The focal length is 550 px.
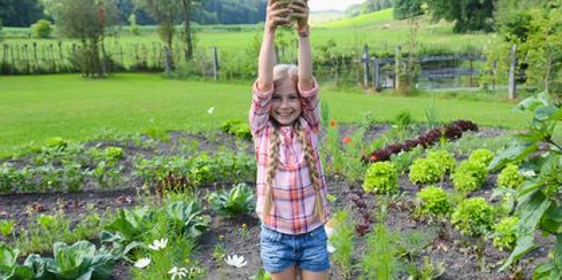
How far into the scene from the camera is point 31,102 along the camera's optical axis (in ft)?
61.4

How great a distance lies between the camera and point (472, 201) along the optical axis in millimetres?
4585

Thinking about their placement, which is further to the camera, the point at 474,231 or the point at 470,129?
the point at 470,129

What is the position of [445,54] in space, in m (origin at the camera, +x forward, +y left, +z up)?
(29.27, -9.03, 4.70)

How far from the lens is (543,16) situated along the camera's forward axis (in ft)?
56.2

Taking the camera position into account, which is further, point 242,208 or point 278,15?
point 242,208

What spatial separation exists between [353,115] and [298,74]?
10687mm

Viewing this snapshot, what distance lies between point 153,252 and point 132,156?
5451 mm

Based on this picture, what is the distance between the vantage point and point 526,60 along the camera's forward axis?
17056 millimetres

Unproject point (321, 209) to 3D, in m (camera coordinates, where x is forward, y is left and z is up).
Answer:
(2.89, -0.22, -0.37)

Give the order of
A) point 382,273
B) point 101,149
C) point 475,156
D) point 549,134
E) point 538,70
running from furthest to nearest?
point 538,70 → point 101,149 → point 475,156 → point 382,273 → point 549,134

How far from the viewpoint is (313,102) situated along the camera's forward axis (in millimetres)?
2955

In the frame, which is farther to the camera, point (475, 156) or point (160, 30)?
point (160, 30)

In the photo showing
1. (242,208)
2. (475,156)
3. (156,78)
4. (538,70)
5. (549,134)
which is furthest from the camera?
(156,78)

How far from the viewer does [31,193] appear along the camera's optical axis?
270 inches

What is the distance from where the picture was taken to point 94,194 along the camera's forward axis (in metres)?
6.77

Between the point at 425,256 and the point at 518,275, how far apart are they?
0.81 m

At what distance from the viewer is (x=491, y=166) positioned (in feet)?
8.31

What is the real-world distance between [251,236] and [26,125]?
10.1 metres

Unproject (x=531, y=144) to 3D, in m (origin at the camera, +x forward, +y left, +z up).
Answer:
(2.61, -1.24, -0.02)

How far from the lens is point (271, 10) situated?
2.72m

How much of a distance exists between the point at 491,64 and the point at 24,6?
62.4 metres

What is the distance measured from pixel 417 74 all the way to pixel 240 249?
690 inches
